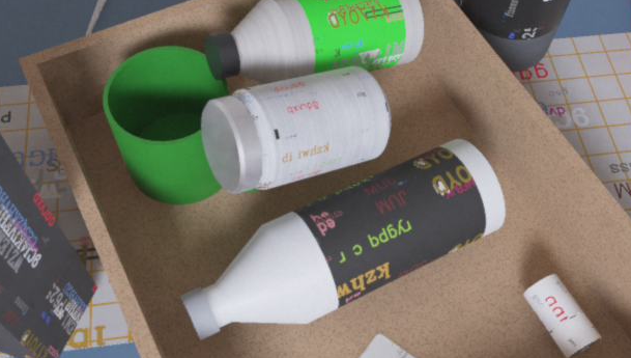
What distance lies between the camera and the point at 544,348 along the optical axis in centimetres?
47.3

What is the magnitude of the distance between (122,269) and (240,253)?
0.072m

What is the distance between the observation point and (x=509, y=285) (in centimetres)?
49.6

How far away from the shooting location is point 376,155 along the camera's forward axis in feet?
1.529

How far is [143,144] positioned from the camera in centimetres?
45.8

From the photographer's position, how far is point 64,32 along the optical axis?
0.609 m

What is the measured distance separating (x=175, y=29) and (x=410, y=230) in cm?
23.1

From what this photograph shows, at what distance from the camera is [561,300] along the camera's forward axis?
0.463m

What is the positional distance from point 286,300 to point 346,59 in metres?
0.167

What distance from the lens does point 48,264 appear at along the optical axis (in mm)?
414

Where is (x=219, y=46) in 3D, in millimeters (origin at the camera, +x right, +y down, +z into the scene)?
(-61, -84, 460)

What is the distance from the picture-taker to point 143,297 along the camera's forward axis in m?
0.486

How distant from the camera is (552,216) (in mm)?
506

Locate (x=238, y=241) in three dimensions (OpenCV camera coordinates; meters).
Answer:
(-0.054, 0.044, 0.509)

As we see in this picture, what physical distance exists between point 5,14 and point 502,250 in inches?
17.80

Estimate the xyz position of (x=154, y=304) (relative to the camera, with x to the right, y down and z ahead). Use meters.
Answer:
(-0.108, 0.084, 0.484)
